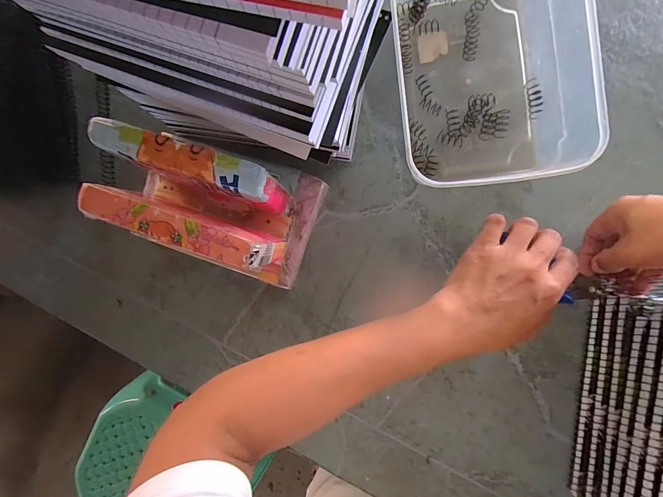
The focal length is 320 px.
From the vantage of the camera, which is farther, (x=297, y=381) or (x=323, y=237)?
(x=323, y=237)

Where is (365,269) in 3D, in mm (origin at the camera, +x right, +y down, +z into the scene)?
(36, 23, 338)

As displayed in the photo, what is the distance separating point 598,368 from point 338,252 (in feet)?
0.89

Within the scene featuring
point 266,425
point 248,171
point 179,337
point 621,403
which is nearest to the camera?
point 266,425

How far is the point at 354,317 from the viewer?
1.113 ft

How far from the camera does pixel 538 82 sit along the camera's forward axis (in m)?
0.31

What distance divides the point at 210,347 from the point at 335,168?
246 millimetres

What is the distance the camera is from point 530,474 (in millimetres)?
319

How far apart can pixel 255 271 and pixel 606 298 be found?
1.108 feet

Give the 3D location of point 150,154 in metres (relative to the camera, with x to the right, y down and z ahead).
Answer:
(-0.142, -0.073, 0.248)

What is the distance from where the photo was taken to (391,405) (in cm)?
33.4

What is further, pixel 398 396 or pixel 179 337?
pixel 179 337

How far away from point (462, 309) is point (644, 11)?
14.30 inches

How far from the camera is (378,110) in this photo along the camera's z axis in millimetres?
343

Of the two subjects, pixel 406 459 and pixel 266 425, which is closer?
pixel 266 425

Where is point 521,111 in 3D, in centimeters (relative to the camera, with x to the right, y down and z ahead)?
(19.2, -13.8, 31.9)

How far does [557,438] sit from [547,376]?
6.0 cm

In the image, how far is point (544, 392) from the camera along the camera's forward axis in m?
0.32

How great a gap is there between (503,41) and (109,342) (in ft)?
1.85

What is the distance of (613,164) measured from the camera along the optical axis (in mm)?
316

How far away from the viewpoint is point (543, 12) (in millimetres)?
305

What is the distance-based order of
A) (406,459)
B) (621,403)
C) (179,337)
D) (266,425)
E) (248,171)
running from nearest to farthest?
(266,425), (248,171), (621,403), (406,459), (179,337)

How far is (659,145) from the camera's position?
12.24 inches
